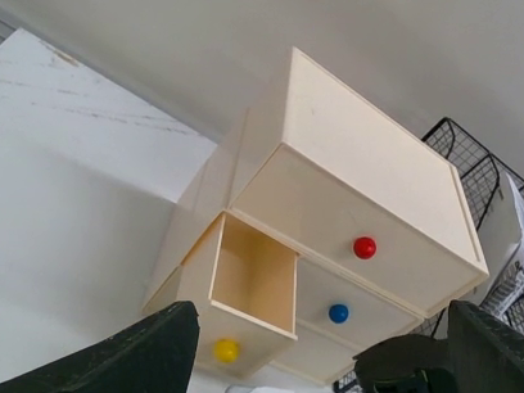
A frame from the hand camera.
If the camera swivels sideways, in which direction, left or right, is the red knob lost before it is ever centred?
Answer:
Left
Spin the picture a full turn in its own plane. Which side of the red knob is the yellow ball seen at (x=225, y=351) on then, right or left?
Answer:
Left
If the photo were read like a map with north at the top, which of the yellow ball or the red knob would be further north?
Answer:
The red knob
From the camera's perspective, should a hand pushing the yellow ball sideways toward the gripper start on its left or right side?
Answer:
Left
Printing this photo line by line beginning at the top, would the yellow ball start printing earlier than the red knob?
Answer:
No
